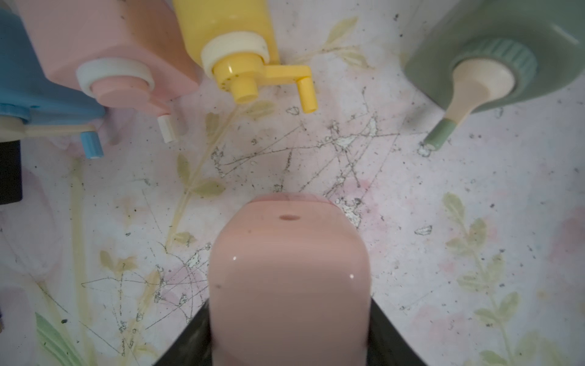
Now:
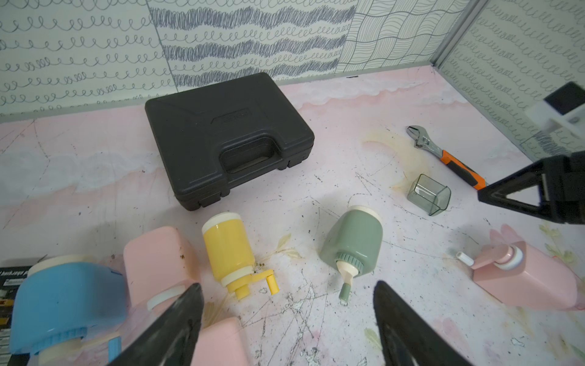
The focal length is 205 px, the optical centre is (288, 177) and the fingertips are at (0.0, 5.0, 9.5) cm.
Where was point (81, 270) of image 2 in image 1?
out of view
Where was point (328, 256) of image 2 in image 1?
[433, 60]
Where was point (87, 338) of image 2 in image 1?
[36, 123]
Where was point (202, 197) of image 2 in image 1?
out of view
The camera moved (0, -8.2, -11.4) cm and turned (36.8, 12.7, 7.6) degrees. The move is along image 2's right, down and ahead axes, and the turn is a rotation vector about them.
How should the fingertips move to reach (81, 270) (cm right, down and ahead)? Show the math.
Match in image 1: out of view, so can't triangulate
Estimated depth ≈ 20.3 cm
Right of the camera ≈ -20.5 cm
Down from the camera ≈ 8.7 cm
Offset = (right, down, depth) − fingertips = (-20.5, 8.7, 20.3) − (0.0, 5.0, 9.5) = (-20.5, 3.7, 10.8) cm
Between the fingers? no
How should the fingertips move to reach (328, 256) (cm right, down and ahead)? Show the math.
Match in image 1: (433, 60)
Lens distortion: small, but non-square pixels can throw off triangulation
Estimated depth ≈ 27.9 cm
Right of the camera ≈ 5.4 cm
Down from the camera ≈ 10.1 cm
Offset = (right, down, depth) − fingertips = (5.4, 10.1, 27.9) − (0.0, 5.0, 9.5) = (5.4, 5.1, 18.4) cm
Between the fingers? no
